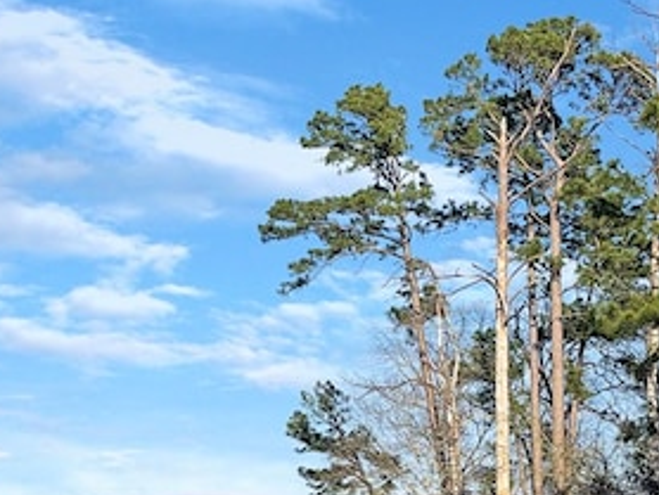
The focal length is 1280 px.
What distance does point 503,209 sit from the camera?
25.0 meters

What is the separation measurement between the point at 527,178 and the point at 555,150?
85 centimetres

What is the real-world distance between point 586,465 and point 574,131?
7.68m

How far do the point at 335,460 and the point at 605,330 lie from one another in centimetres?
1654

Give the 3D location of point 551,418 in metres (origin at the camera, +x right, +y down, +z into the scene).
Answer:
(4.78, 3.67, 27.28)

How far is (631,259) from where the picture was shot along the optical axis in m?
25.2

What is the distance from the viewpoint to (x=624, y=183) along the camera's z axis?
82.0 ft

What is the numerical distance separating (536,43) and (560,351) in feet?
20.7

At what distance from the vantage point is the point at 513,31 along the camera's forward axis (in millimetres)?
26741

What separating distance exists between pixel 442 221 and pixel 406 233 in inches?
33.9

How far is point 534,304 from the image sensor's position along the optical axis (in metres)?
29.2

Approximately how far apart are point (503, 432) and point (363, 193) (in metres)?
7.88

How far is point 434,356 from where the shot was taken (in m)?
28.8

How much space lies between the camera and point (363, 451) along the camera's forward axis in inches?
1359

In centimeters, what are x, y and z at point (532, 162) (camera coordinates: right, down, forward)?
(443, -185, 2825)

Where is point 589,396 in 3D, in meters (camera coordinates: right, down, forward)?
(5.88, 3.37, 28.71)

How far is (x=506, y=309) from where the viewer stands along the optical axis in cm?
2397

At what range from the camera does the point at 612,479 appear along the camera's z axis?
21.8m
